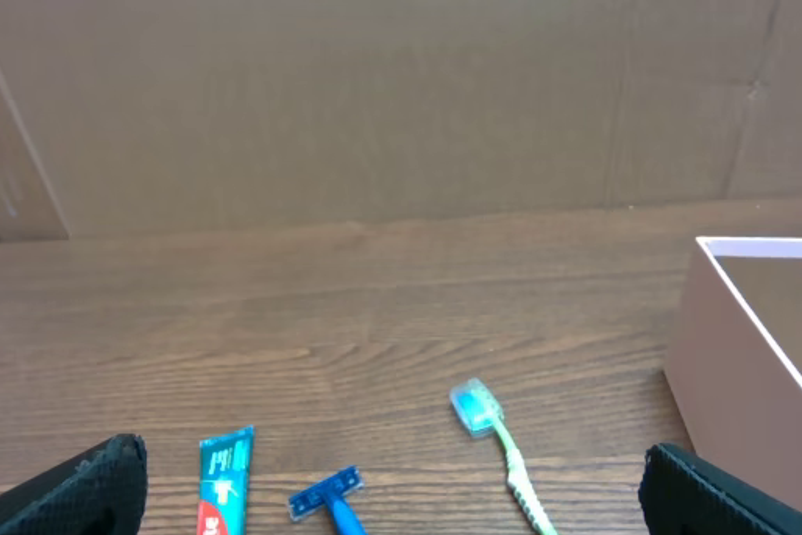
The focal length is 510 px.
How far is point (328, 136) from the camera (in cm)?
56.2
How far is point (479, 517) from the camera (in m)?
0.268
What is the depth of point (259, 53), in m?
0.517
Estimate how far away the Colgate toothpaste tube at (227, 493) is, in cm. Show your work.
Real size ≈ 2.6 cm
Edges: (199, 492), (245, 494)
Apparent size = √((245 - 199)² + (494 - 492)²) = 46 px
Distance = focal length · real size / apparent size = 510 · 2.6 / 46 = 28.8 cm
